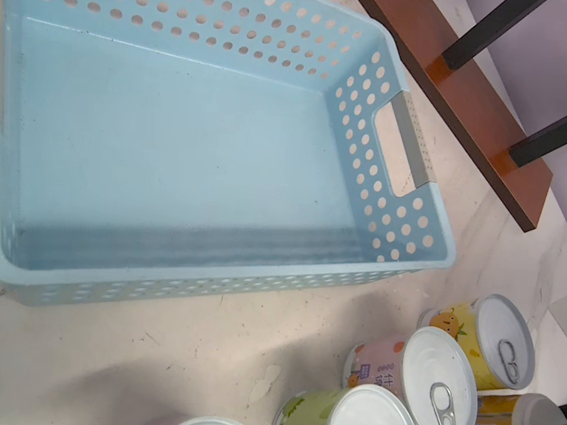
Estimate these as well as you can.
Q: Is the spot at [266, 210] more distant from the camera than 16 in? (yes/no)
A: No.
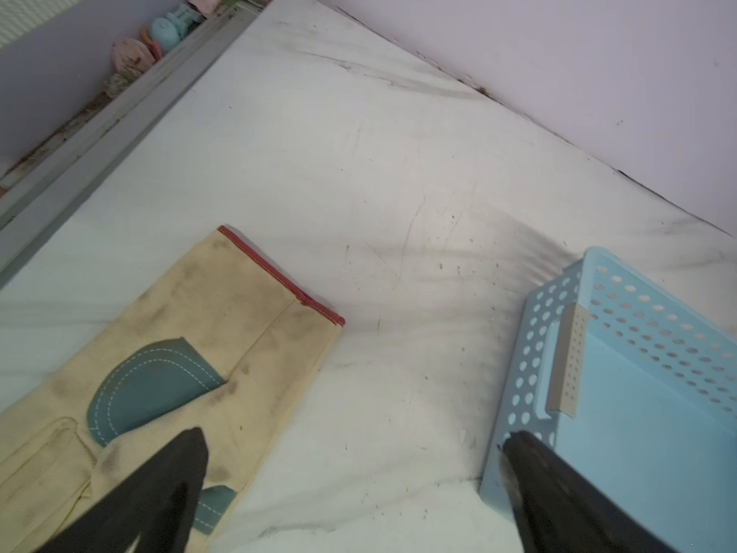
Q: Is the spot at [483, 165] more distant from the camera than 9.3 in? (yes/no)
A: Yes.
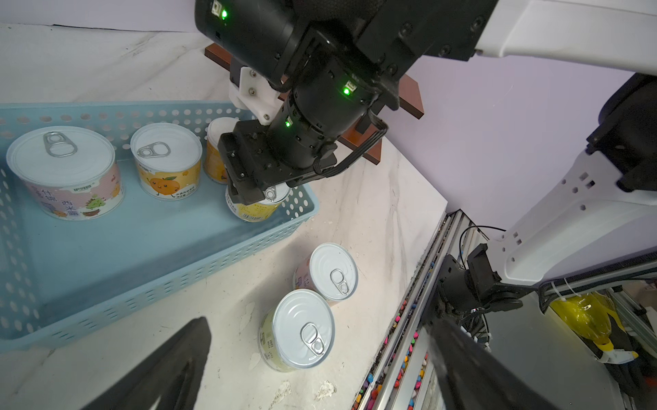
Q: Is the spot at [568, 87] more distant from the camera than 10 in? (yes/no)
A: Yes.
